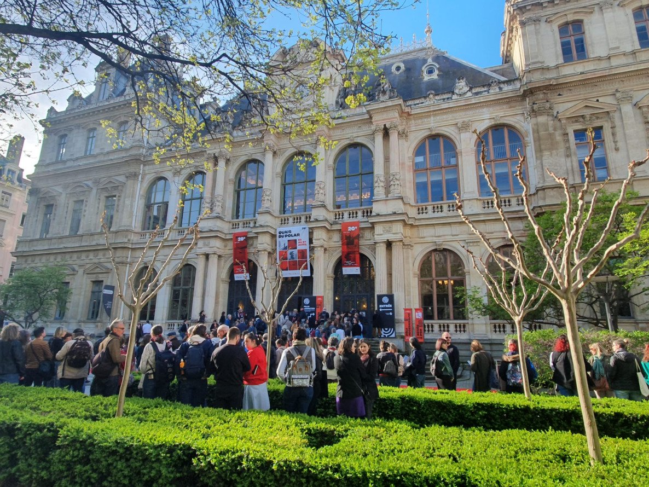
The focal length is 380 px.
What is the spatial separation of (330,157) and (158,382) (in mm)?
18433

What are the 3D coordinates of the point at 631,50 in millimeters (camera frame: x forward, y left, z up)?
(18656, -15148, 9537)

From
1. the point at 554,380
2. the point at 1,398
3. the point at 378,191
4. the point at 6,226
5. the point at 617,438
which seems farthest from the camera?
the point at 6,226

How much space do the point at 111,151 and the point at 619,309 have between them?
3337 cm

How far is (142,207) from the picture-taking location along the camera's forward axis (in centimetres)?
2795

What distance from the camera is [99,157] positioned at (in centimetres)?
2956

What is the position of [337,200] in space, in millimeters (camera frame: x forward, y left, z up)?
(23359, -794, 2652)

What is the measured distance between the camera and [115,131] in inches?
389

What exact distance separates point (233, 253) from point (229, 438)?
1961cm

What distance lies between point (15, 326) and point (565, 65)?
25021 millimetres

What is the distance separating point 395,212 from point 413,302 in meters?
4.83

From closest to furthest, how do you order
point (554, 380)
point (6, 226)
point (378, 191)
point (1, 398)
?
point (1, 398) → point (554, 380) → point (378, 191) → point (6, 226)

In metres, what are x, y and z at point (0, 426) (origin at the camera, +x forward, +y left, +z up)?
(4.68, 4.01, -2.27)

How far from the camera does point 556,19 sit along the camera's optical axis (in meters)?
20.6

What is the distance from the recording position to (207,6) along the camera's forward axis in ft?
25.8

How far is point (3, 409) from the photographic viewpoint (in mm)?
5203

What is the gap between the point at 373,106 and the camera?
22047 millimetres

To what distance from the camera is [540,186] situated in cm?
1836

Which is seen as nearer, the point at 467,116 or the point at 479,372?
the point at 479,372

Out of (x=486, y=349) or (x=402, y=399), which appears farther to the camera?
(x=486, y=349)

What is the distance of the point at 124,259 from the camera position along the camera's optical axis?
1040 inches

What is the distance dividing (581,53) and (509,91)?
4.05 meters

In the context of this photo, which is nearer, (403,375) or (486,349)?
(403,375)
